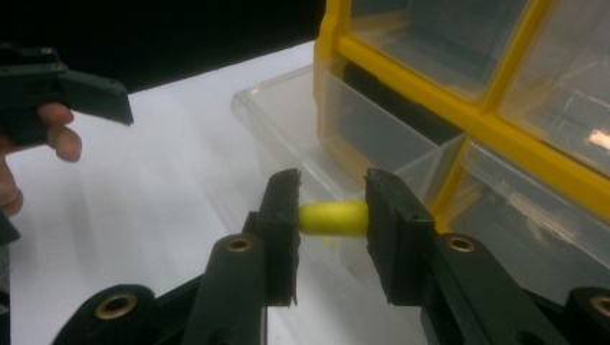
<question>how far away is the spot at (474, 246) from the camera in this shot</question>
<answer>approximately 67 mm</answer>
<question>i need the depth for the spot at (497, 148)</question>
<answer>approximately 165 mm</answer>
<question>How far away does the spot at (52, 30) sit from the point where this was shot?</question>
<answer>approximately 335 mm</answer>
